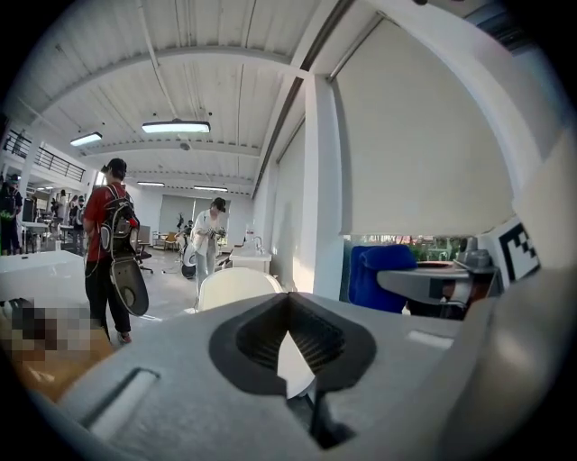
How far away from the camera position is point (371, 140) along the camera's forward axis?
58.5 centimetres

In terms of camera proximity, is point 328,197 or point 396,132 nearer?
point 396,132

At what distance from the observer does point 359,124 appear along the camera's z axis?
655mm

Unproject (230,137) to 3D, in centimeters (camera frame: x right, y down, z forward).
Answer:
(-106.0, -169.4, 211.9)

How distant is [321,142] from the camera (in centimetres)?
78.0

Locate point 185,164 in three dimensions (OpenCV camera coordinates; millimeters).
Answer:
(-2634, -1665, 2811)

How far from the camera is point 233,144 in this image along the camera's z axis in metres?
2.341

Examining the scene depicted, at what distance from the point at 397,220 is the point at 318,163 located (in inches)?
21.04

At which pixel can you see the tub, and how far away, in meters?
(236, 287), 1.239 meters

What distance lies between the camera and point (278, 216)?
2.187m

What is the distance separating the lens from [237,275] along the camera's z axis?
1349 millimetres

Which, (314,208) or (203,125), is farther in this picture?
(203,125)

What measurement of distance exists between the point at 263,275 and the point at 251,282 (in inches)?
5.55

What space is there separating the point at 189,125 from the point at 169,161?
81.09 inches

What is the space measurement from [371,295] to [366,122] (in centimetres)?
91.0

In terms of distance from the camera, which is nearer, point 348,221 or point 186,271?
point 348,221

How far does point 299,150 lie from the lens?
1.568m

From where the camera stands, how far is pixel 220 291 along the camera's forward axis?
3.640 feet
